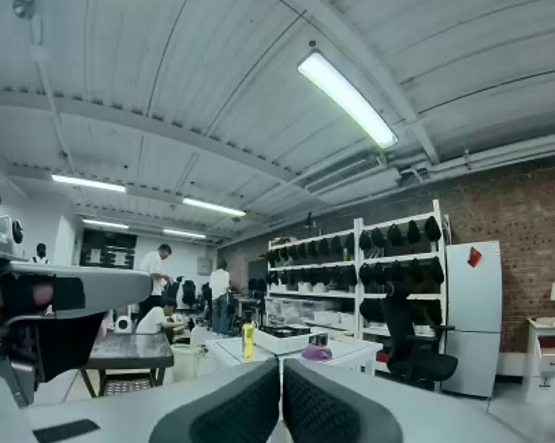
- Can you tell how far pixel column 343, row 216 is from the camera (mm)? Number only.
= 3680
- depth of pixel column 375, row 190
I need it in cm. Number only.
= 309.6
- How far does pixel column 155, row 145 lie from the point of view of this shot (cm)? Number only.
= 269.3
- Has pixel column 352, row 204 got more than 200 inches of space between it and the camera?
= no
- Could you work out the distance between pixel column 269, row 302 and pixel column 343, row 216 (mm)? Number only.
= 2090
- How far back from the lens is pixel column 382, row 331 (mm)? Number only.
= 2008
